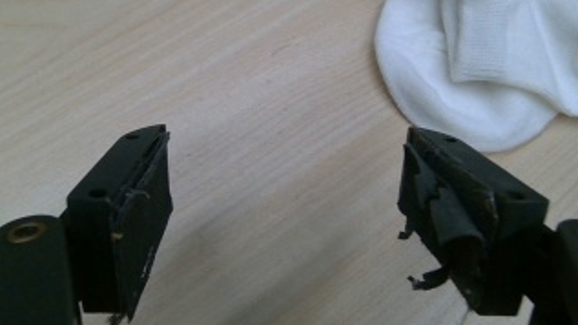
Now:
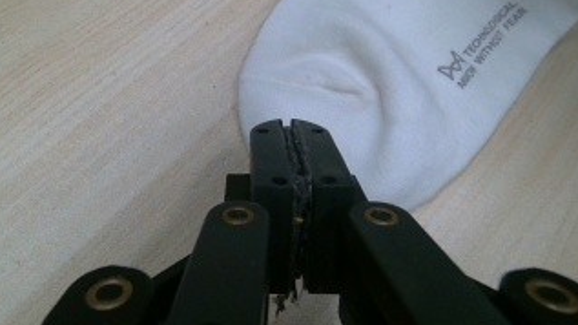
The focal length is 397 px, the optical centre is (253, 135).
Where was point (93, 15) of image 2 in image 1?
[345, 59]
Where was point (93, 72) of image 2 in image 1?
[347, 107]
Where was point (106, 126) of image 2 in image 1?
[360, 155]
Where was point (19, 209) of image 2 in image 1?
[291, 212]
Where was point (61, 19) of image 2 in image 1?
[318, 58]
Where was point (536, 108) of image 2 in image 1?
out of view
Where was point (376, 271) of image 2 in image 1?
on the gripper
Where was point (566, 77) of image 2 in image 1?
out of view
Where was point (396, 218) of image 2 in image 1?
on the gripper
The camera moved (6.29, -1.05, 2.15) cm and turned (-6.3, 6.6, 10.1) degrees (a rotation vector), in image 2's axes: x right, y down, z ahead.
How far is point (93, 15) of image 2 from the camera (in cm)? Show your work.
In image 1: (345, 59)
Lens distortion: small
With the camera's turn undone = (345, 59) rotated by (6.3, -6.6, -10.1) degrees = (281, 3)
Parallax in x = 281 - 93 = 188 px
Pixels from centre = 281 - 253 = 28 px
Depth = (focal length × move right - pixels from centre × move ahead) / parallax = (397 × 6.29 - 28 × 2.15) / 188 = (2497.13 - 60.2) / 188 = 2436.93 / 188 = 13.0 cm
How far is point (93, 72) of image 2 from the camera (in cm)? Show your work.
In image 1: (347, 107)
Lens distortion: small
With the camera's turn undone = (347, 107) rotated by (6.3, -6.6, -10.1) degrees = (291, 52)
Parallax in x = 291 - 93 = 198 px
Pixels from centre = 291 - 253 = 38 px
Depth = (focal length × move right - pixels from centre × move ahead) / parallax = (397 × 6.29 - 38 × 2.15) / 198 = (2497.13 - 81.7) / 198 = 2415.43 / 198 = 12.2 cm
